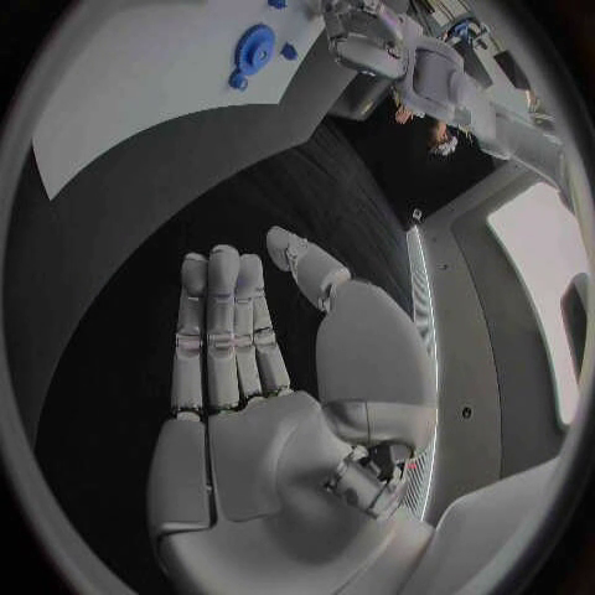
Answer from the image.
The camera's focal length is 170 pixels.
- What's the as-the-crow-flies distance from point 177,163 to point 160,213?
A. 4 centimetres
B. 8 centimetres
C. 2 centimetres
D. 5 centimetres
- B. 8 centimetres
- Is point 418,228 nearer the camera than point 177,163 is?
A. Yes
B. No
- B. No
- What is the distance between point 399,200 and point 424,165, measured point to point?
A. 43 centimetres
B. 27 centimetres
C. 108 centimetres
D. 68 centimetres
- D. 68 centimetres
- What's the straight distance from point 418,228 over to point 282,109?
A. 330 centimetres
B. 86 centimetres
C. 169 centimetres
- A. 330 centimetres
- Taking point 282,109 as the closer one, how much farther is point 412,202?
A. 1654 centimetres
B. 205 centimetres
C. 412 centimetres
D. 825 centimetres
- B. 205 centimetres
- Please tell me whether point 424,165 or point 160,213 is farther from the camera.
A. point 424,165
B. point 160,213
- A. point 424,165
- Tell me how far into the scene point 399,200 sits, measured from the camera.
A. 485 centimetres
B. 975 centimetres
C. 120 centimetres
D. 242 centimetres
- D. 242 centimetres
